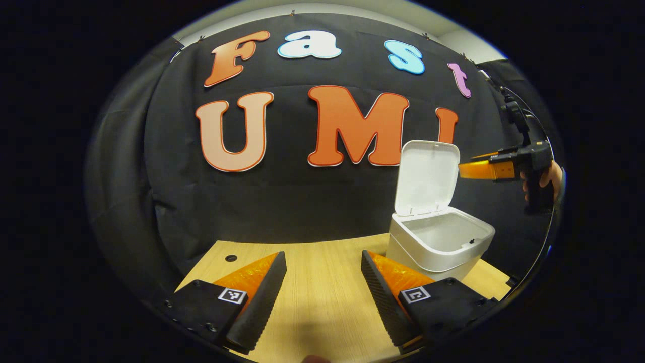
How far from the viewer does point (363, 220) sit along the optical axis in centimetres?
64.7

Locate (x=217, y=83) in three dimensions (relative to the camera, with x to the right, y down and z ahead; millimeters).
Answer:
(-372, -410, 369)

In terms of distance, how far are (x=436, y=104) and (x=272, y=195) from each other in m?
0.797

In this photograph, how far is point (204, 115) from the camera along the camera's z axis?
405mm

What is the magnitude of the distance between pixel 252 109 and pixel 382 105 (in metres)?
0.436

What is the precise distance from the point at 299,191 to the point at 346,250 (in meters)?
0.328

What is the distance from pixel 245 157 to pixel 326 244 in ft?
1.653

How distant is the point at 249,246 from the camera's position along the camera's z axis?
606 millimetres

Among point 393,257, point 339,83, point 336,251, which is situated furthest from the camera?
point 336,251

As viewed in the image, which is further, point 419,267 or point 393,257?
point 393,257

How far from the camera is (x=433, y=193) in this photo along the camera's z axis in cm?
33.4

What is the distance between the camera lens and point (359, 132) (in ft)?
1.652

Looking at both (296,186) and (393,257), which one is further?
(296,186)

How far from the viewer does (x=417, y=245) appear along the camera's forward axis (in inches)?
8.78

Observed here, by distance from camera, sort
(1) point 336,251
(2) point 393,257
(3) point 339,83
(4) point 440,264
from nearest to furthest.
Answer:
(4) point 440,264, (2) point 393,257, (3) point 339,83, (1) point 336,251

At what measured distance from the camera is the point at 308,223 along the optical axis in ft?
2.037

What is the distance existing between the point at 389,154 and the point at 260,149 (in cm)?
45.3

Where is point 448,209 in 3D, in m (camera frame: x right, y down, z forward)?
(0.339, 0.076, 0.333)

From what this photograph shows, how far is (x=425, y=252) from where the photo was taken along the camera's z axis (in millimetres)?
200

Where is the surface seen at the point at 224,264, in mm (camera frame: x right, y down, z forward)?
(-373, 344, 462)

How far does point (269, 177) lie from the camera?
0.530 meters

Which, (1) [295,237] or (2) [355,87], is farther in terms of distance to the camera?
(1) [295,237]

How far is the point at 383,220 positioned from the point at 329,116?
52.6 cm
